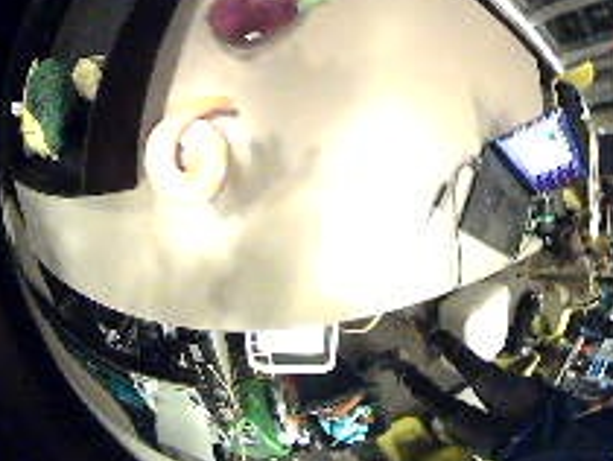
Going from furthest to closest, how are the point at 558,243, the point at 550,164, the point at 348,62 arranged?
the point at 558,243, the point at 550,164, the point at 348,62

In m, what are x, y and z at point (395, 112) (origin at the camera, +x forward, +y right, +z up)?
(0.353, 0.161, 0.223)

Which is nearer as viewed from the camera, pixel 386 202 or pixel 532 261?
pixel 386 202

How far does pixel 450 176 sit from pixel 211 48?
0.539 m

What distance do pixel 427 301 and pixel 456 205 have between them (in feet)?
3.759

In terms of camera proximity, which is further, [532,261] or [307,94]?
[532,261]

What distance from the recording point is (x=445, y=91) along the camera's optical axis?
362 mm

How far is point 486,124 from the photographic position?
40.7 cm

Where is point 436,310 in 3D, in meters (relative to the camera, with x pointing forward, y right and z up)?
(1.371, 0.825, -0.618)

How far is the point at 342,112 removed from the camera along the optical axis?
33.6 centimetres

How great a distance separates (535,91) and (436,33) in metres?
0.662

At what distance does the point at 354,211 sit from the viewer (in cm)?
38.1

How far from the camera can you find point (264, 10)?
0.207 meters

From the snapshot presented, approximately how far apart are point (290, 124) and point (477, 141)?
0.473 meters

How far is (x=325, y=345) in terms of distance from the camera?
3.554 feet

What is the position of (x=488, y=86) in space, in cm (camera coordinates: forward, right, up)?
(38.1, 50.7, 39.8)

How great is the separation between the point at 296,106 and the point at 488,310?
1.513 metres

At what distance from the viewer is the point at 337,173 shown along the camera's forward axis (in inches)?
14.16

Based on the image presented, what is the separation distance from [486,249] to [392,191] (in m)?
0.375

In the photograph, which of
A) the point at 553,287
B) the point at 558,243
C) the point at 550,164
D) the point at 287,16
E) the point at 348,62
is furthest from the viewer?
the point at 553,287

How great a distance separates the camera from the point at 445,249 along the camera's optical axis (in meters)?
0.450

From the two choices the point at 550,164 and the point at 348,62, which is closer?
the point at 348,62

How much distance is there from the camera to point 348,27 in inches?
11.55
